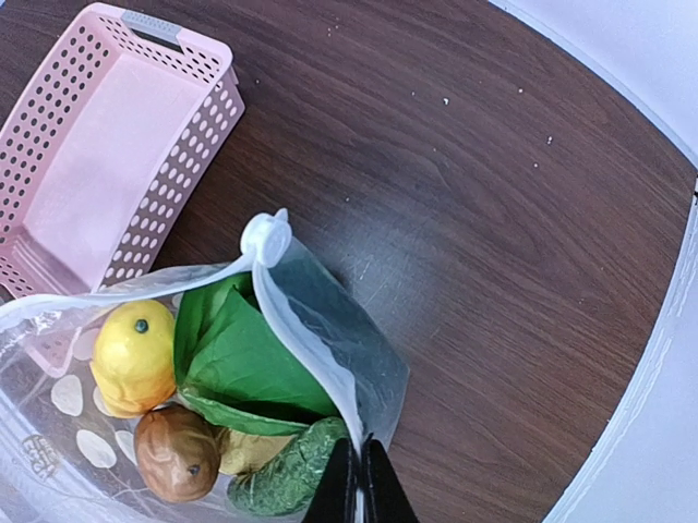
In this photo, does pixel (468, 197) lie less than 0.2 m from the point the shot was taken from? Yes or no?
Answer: No.
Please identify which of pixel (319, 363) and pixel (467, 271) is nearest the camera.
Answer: Pixel (319, 363).
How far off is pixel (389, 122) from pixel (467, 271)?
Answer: 0.151 m.
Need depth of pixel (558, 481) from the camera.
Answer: 0.298 m.
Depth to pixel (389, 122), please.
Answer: 0.320 m.
